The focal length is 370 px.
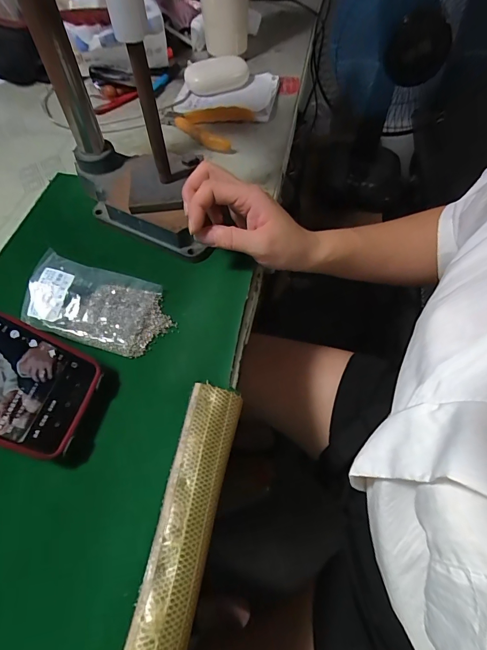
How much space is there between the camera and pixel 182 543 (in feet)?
0.82

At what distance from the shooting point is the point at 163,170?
0.38m

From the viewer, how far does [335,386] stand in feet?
1.58

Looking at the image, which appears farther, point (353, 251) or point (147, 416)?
point (353, 251)

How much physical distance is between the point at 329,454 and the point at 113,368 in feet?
1.02

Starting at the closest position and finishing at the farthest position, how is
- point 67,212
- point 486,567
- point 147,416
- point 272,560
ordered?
point 486,567 → point 147,416 → point 67,212 → point 272,560

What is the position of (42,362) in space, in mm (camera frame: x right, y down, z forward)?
(-149, 27, 275)

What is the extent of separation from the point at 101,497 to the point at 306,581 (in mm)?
807

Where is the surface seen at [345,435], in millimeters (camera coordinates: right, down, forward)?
(126, 136, 459)

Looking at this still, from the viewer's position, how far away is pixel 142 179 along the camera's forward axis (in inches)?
15.64

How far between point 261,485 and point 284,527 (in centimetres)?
15.7

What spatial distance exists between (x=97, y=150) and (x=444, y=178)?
2.492ft

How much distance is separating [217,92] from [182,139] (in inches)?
4.66

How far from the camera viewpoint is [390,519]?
0.893 ft

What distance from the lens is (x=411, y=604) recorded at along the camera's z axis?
275 mm

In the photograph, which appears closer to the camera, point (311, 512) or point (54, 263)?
point (54, 263)

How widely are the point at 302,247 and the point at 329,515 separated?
893 millimetres

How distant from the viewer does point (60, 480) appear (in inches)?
10.83

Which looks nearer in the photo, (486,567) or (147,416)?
(486,567)

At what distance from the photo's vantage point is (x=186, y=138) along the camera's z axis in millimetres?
515

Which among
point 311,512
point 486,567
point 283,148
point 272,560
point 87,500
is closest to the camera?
point 486,567

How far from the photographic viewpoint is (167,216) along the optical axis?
380 mm

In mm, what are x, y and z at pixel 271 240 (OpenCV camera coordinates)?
(24, -73, 318)
